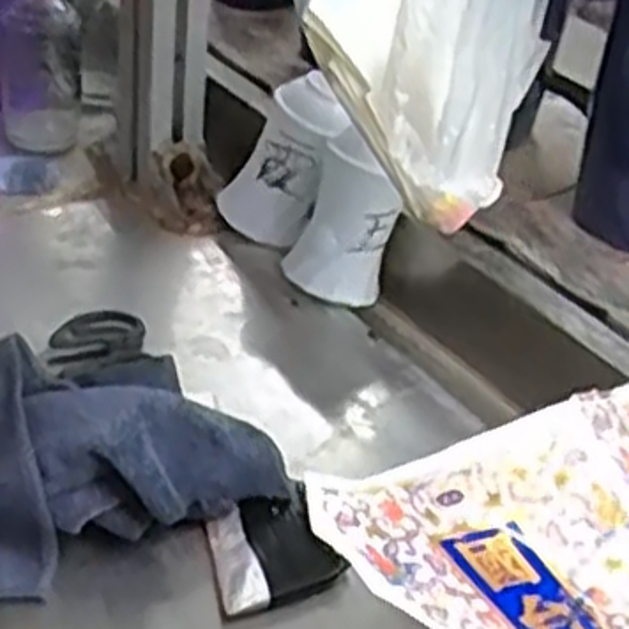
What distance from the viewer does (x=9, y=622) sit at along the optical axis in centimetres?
44.4

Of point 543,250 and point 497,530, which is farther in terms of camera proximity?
point 543,250

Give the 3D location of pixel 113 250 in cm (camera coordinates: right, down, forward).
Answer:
(-12.7, -4.1, 70.3)

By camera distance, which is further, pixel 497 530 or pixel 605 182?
pixel 605 182

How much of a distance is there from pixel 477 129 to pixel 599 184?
31.2 centimetres

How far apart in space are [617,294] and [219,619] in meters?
0.32

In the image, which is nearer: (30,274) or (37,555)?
(37,555)

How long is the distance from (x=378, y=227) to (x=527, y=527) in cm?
25.3

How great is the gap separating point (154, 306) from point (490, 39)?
1.255ft

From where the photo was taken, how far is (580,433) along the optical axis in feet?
1.56

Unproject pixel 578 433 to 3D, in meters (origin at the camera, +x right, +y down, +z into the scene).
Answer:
(0.107, 0.049, 0.475)

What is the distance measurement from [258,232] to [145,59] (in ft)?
0.41

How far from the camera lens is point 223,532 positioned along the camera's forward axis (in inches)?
19.60

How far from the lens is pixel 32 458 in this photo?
0.46 metres

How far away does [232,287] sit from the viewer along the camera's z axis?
68.0cm

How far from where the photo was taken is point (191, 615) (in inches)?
18.48

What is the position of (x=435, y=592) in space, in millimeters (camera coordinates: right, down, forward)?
(41, 95, 388)

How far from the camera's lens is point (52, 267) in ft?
2.20

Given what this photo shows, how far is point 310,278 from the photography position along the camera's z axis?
0.66 meters

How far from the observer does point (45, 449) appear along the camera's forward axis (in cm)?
46.1

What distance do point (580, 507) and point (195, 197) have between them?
0.35 metres
